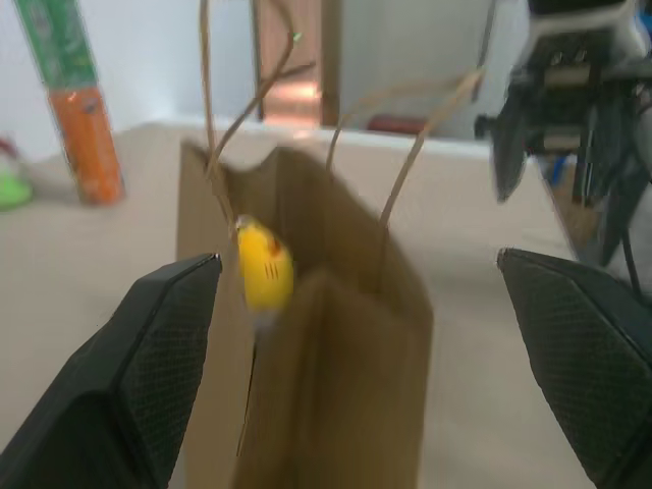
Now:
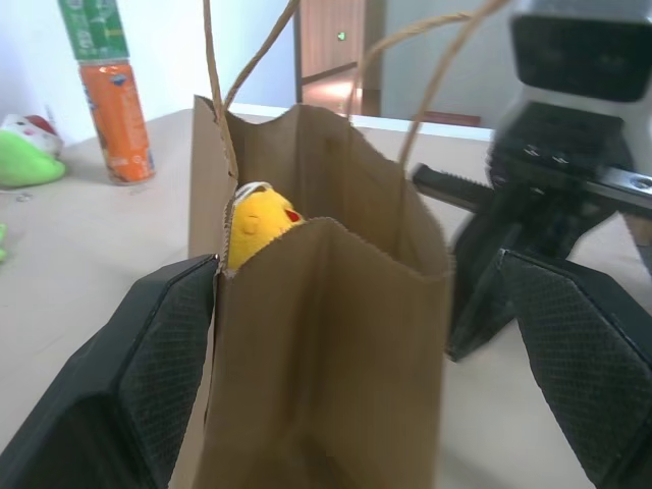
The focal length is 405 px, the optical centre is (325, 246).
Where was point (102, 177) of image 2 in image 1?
[71, 200]
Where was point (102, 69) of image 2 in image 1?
[72, 96]
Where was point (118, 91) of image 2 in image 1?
[89, 117]
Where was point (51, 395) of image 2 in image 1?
on the gripper
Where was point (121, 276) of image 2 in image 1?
[108, 304]
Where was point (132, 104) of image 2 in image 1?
[103, 128]
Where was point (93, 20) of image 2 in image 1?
[61, 48]
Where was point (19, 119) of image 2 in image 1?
out of view
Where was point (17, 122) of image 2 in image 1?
out of view
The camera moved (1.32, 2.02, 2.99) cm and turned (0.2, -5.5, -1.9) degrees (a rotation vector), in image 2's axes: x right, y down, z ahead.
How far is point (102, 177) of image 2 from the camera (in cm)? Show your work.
Match in image 1: (71, 200)
Lens distortion: small
Corrected for the turn = (71, 200) rotated by (-0.2, 5.5, 1.9) degrees = (124, 196)
Disparity in x = 124 - 102 = 22 px
Pixels from centre = 124 - 325 = -201 px
Depth = (focal length * move right - pixels from centre * move ahead) / disparity = (405 * 1.32 - (-201) * 2.99) / 22 = (534.6 - (-600.99)) / 22 = 1135.59 / 22 = 51.6 cm
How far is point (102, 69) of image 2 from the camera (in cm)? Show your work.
Match in image 1: (72, 96)
Lens distortion: small
Corrected for the turn = (72, 96) rotated by (-0.2, 5.5, 1.9) degrees = (128, 98)
Disparity in y = 98 - 69 = 29 px
Pixels from centre = 98 - 246 = -148 px
Depth = (focal length * move down - pixels from centre * move ahead) / disparity = (405 * 2.02 - (-148) * 2.99) / 29 = (818.1 - (-442.52)) / 29 = 1260.62 / 29 = 43.5 cm
